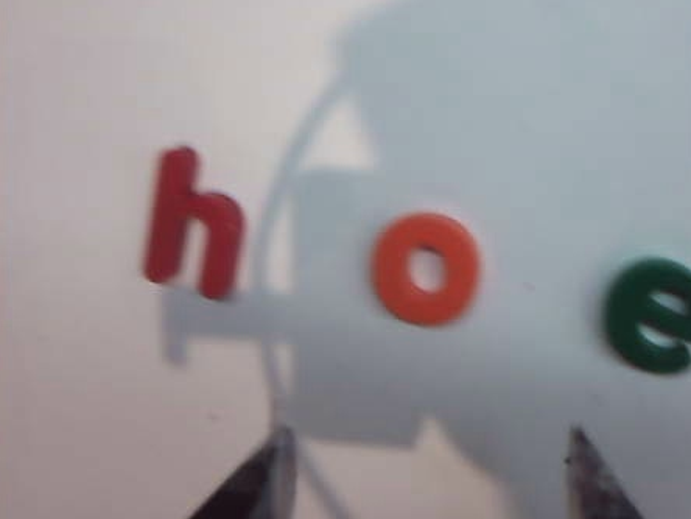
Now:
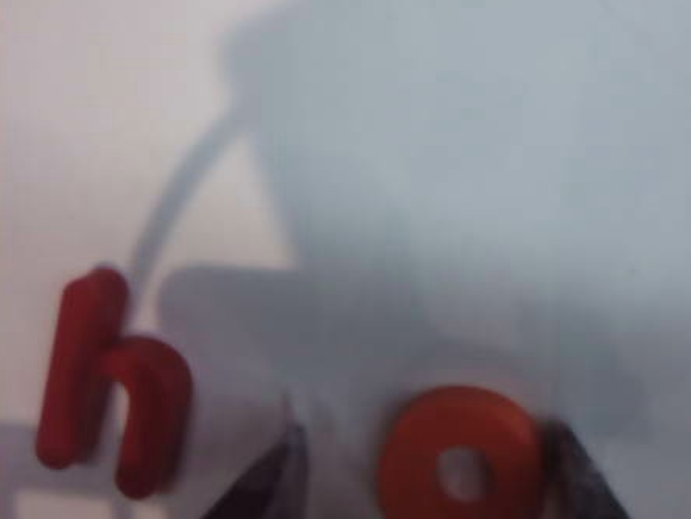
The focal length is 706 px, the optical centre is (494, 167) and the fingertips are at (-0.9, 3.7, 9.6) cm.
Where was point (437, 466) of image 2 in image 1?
[407, 258]
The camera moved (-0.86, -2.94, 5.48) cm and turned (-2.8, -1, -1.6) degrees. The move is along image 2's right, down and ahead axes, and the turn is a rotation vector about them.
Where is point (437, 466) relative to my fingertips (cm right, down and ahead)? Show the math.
In image 1: (407, 258)
Lens distortion: small
Without the rotation = (407, 258) rotated by (2.8, 1, 1.6) degrees = (418, 221)
Parallax in y = 221 − 466 = -245 px
Pixels from centre = 221 − 167 = 54 px
Depth = (focal length × move down − pixels from centre × move ahead) / parallax = (706 × (-2.94) − 54 × 5.48) / (-245) = (-2075.64 − 295.92) / (-245) = -2371.56 / (-245) = 9.7 cm
Right of the camera = (x − centre x) × depth / focal length = (437 − 494) × 9.7 / 706 = -0.8 cm
Down from the camera = (y − centre y) × depth / focal length = (466 − 167) × 9.7 / 706 = 4.1 cm
From the fingertips = (right, down, depth) − fingertips = (-0.8, 4.1, 9.7) − (-0.9, 3.7, 9.6) = (0.1, 0.4, 0.1) cm
Between the fingers? yes
